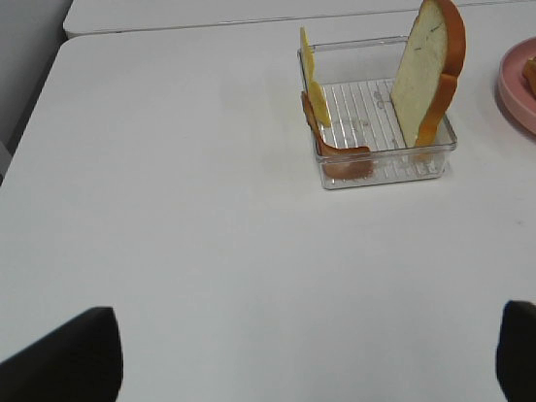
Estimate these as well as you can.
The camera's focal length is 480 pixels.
Input: In the wrist view, how should the gripper be shifted to sit in line with the bread slice at (432, 58)?
Output: Right by 12.0 cm, up by 4.7 cm
Input: Robot, how far forward along the tool axis is the bread slice at (432, 58) from your fingertips?
Output: About 36.5 cm
